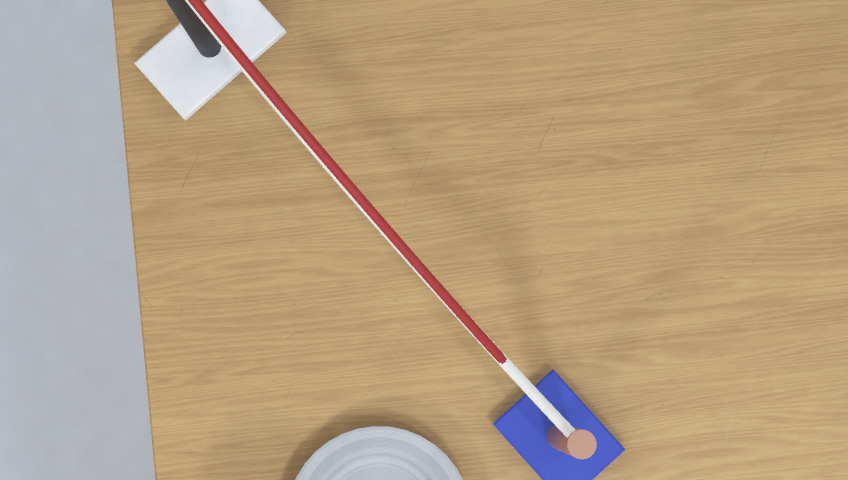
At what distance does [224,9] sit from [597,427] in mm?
508

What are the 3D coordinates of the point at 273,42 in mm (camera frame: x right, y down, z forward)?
(-138, -181, 1425)

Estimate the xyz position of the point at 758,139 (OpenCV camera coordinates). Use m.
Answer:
(0.307, -0.092, 1.426)

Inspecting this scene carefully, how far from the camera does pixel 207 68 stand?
1415 mm

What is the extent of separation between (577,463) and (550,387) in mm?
71

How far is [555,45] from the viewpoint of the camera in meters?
1.433

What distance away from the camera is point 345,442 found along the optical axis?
1.381 m

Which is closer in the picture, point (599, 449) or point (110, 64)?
point (599, 449)

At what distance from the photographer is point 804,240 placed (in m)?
1.417

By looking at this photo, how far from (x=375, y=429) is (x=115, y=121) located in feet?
3.696

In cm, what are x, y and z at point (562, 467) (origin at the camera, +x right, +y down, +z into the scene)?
(12.3, 20.3, 138.2)

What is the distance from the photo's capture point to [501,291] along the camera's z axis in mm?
1411

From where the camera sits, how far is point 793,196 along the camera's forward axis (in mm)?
1421

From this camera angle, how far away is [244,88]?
142.8 centimetres

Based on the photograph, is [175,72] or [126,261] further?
[126,261]

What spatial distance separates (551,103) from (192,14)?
353mm

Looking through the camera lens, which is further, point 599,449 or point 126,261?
point 126,261

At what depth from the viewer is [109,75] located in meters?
2.369

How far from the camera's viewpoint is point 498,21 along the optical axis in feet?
4.709

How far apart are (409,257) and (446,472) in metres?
0.243

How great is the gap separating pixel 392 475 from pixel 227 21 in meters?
0.439
